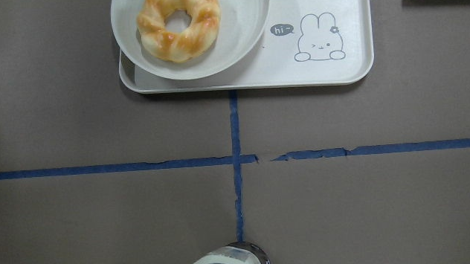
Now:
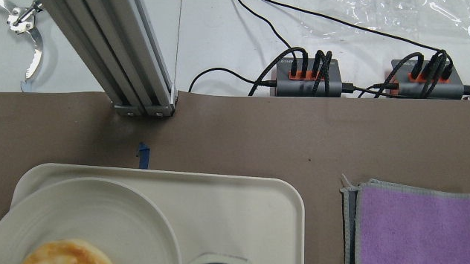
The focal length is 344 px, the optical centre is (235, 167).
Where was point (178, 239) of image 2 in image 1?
out of view
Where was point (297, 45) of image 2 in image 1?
out of view
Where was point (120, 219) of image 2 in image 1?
out of view
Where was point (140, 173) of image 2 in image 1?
out of view
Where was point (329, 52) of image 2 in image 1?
out of view
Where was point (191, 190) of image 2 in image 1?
out of view
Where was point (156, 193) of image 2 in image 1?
out of view
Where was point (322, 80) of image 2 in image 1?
out of view
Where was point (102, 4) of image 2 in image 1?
out of view
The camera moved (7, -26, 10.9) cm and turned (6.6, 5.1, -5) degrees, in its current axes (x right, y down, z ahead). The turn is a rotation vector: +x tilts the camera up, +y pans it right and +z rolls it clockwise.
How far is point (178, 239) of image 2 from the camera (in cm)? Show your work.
In image 1: out of view, so can't triangulate
Depth ≈ 35.8 cm
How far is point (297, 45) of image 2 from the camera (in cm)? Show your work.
In image 1: out of view, so can't triangulate
Depth ≈ 55.2 cm
